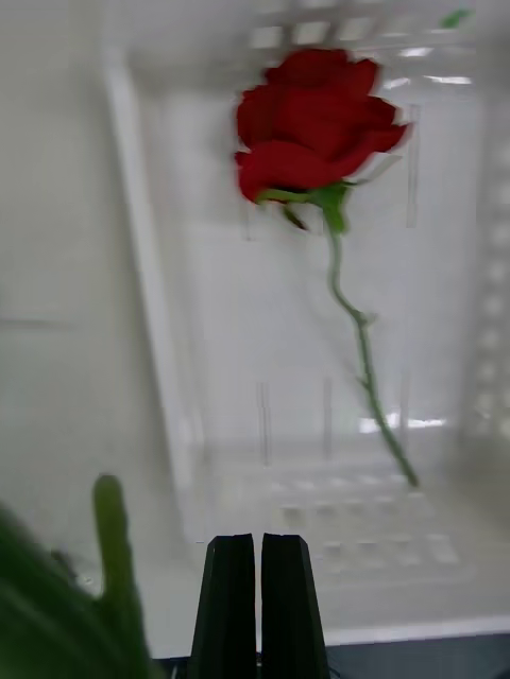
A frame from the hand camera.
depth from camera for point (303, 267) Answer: 28.8 centimetres
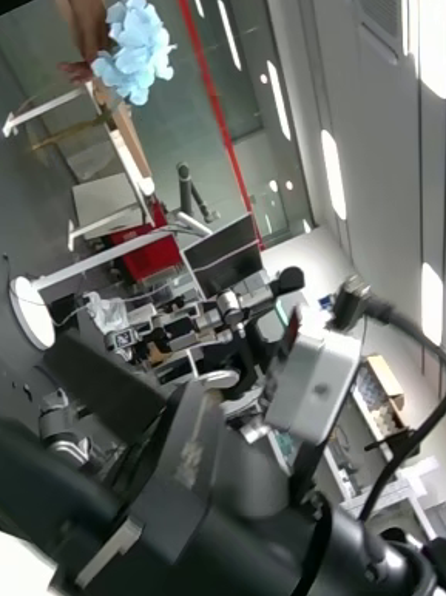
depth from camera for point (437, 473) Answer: 602.4 centimetres
